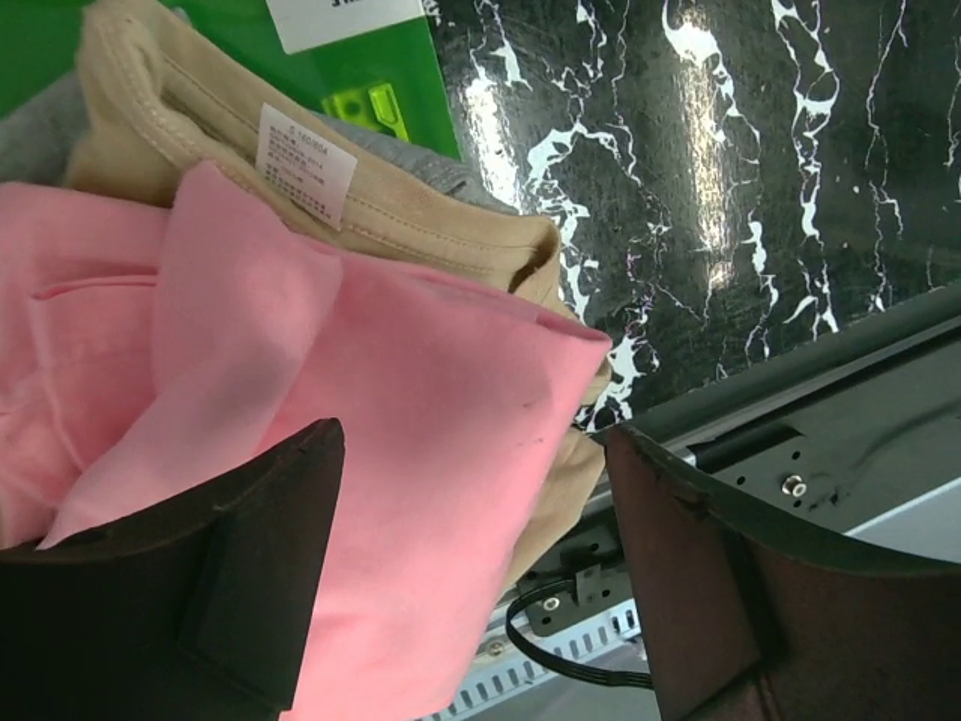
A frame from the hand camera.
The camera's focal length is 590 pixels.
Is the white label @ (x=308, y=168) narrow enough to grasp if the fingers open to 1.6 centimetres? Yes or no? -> no
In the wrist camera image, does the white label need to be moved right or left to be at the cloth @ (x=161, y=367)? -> left
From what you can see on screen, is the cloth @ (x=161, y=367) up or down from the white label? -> down
